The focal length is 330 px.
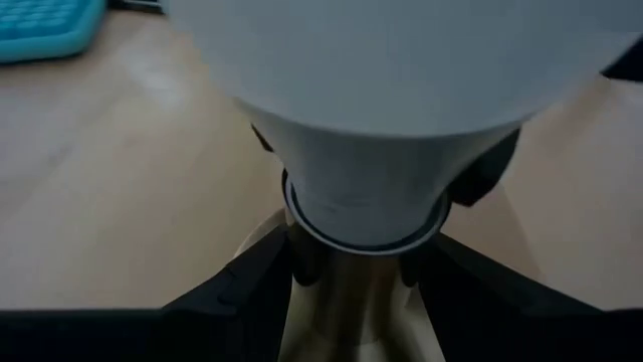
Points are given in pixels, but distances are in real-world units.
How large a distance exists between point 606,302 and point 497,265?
110 millimetres

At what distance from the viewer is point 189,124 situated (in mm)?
223

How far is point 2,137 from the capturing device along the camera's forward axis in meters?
0.211

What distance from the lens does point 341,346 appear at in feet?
0.397

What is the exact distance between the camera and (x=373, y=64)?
0.041 metres

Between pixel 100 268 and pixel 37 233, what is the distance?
0.045 m

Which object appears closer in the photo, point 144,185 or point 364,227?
point 364,227

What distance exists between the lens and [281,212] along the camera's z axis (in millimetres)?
169

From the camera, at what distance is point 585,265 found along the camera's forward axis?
0.152 m

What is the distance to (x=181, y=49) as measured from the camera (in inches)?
11.79

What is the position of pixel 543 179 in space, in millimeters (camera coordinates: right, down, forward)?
(129, -3, 191)

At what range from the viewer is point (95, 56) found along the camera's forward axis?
29.0 centimetres

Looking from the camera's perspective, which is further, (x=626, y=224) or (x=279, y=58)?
(x=626, y=224)

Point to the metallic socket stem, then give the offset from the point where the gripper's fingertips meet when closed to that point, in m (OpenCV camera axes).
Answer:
[354, 312], offset (-0.001, 0.019, -0.013)

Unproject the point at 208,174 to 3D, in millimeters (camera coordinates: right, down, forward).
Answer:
(-68, -6, 190)

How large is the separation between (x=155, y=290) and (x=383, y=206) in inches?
4.92

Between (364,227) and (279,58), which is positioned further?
(364,227)

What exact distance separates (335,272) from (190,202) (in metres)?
0.121
